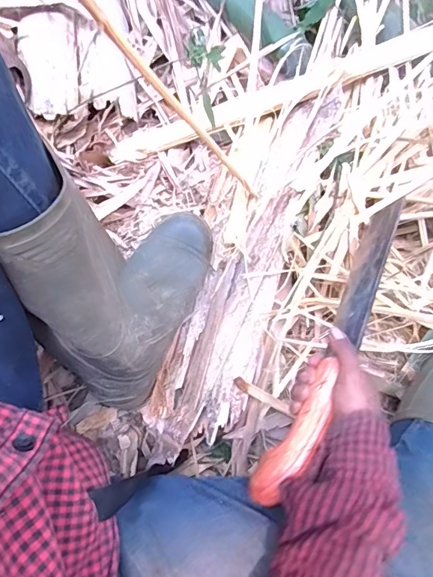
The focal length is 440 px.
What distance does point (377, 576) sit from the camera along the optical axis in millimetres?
310

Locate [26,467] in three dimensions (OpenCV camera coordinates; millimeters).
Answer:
(-108, 102, 249)

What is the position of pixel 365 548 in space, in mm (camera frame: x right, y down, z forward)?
(107, 187, 314)

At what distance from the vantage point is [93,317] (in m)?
0.355

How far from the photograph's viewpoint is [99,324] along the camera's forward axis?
365 mm

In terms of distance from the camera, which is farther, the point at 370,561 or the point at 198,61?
the point at 198,61

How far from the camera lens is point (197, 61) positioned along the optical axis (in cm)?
74.0

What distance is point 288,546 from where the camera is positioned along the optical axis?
34.1 centimetres

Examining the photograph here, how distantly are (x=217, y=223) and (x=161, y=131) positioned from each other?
192mm

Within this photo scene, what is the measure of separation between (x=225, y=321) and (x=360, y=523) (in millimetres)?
270

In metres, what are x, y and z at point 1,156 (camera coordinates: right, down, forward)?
(-0.127, -0.078, 0.259)

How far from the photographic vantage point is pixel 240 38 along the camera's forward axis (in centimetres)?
73.8

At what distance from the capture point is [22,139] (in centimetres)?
27.0

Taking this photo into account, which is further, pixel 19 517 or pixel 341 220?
pixel 341 220

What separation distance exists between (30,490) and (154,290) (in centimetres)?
27.1

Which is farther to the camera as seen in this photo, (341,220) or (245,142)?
(245,142)

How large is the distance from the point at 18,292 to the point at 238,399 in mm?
280

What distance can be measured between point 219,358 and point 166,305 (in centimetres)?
9.4

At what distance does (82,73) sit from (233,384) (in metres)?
0.524

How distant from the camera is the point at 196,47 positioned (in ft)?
2.425

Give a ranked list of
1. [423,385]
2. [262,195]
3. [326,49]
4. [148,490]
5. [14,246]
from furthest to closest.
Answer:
[326,49]
[262,195]
[423,385]
[148,490]
[14,246]

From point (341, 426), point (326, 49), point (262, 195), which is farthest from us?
point (326, 49)

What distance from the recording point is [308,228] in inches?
22.58
